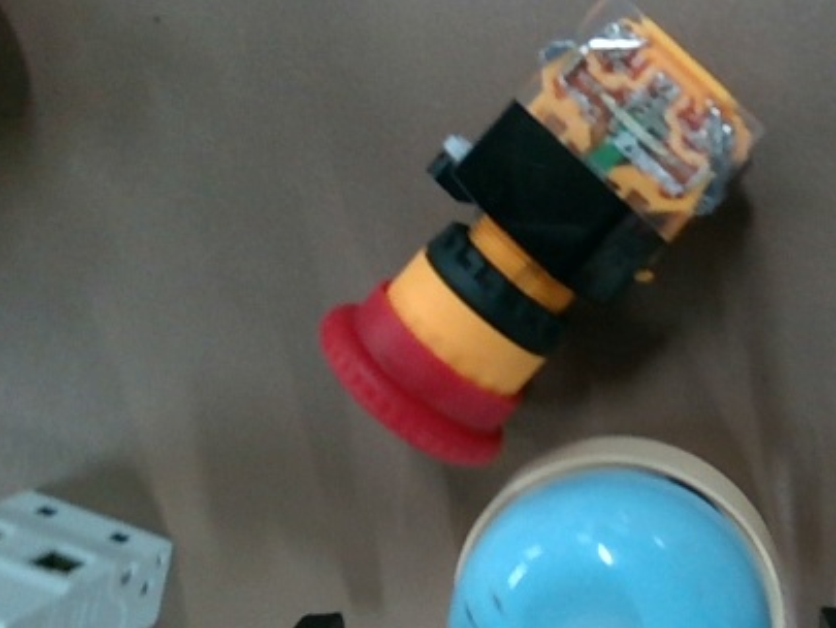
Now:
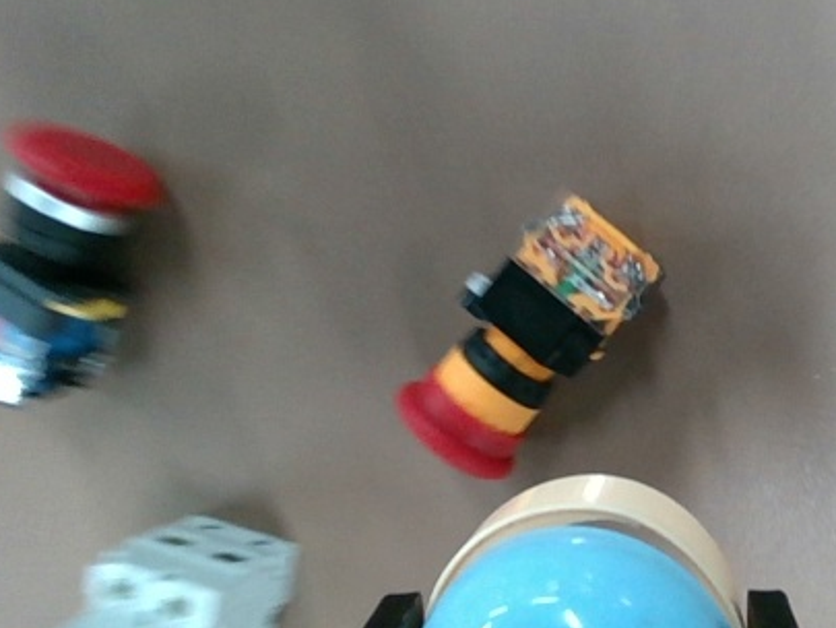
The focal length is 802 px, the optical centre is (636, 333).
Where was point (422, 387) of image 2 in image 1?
[363, 312]
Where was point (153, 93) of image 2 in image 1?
out of view
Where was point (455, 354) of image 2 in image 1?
[419, 260]
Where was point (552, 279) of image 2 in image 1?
[583, 141]
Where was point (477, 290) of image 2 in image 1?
[460, 153]
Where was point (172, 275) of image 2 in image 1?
out of view
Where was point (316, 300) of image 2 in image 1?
[216, 180]
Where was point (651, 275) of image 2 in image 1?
[744, 144]
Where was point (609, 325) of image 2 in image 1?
[673, 222]
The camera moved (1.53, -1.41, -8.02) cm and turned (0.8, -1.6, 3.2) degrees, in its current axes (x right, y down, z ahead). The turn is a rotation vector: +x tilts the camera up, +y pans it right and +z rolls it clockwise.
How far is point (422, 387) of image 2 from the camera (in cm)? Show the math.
In image 1: (363, 312)
Lens distortion: small
Without the rotation = (363, 312) rotated by (-0.8, 1.6, -3.2) degrees = (387, 338)
Shift in y = 338 − 387 = -49 px
Pixels from centre = 338 − 333 = 5 px
Depth = (focal length × move down − pixels from centre × move ahead) / shift = (802 × (-1.41) − 5 × (-8.02)) / (-49) = (-1130.82 − (-40.1)) / (-49) = -1090.72 / (-49) = 22.3 cm
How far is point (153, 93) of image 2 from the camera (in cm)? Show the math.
In image 1: out of view, so can't triangulate
Estimated depth ≈ 24.5 cm
